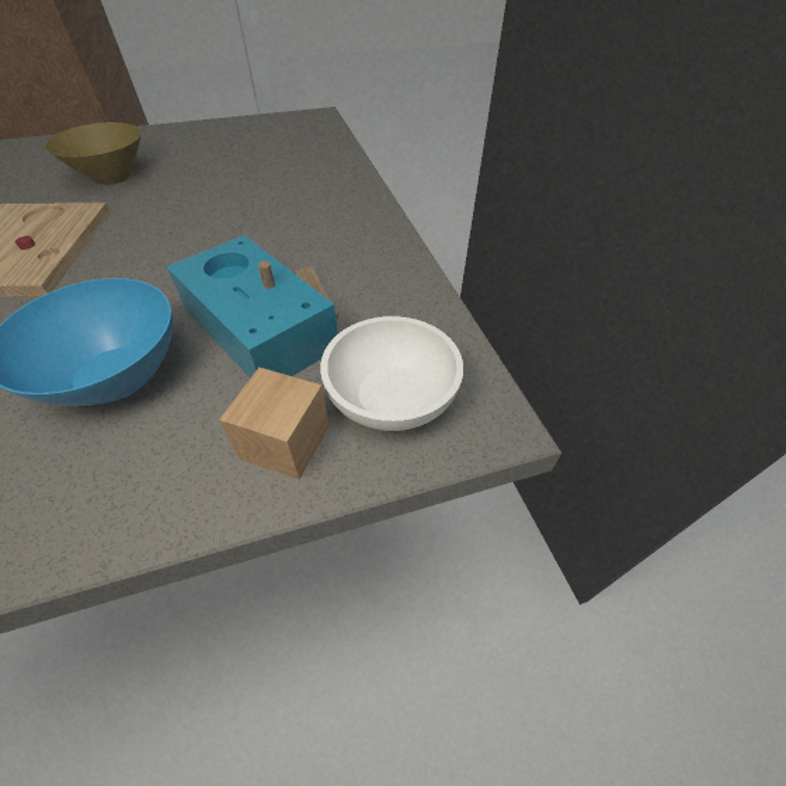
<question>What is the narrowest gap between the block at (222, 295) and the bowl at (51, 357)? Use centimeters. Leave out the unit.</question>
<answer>1.9</answer>
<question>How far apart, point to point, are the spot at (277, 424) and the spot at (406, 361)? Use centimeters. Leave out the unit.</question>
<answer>13.2</answer>
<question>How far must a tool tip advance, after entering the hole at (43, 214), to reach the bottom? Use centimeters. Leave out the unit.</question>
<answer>0.4</answer>
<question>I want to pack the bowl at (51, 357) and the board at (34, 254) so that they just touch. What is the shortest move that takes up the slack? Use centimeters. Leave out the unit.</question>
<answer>9.7</answer>
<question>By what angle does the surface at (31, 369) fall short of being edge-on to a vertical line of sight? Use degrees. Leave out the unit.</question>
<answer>36</answer>
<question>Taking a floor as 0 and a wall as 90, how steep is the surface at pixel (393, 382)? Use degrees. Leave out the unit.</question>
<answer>0</answer>
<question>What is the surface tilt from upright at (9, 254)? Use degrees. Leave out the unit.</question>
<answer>90</answer>
